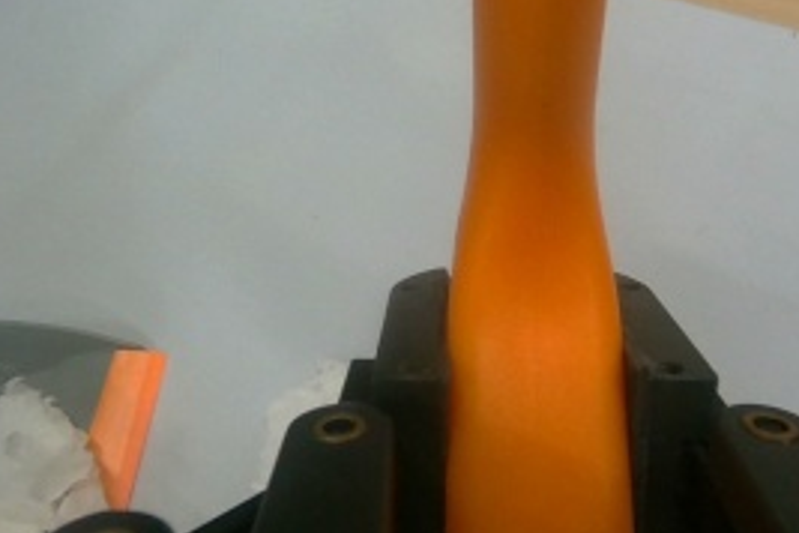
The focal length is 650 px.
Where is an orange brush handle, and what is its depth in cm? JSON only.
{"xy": [540, 531], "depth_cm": 7.2}
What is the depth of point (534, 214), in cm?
9.4
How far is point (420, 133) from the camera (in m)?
0.244
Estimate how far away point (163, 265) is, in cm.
24.1
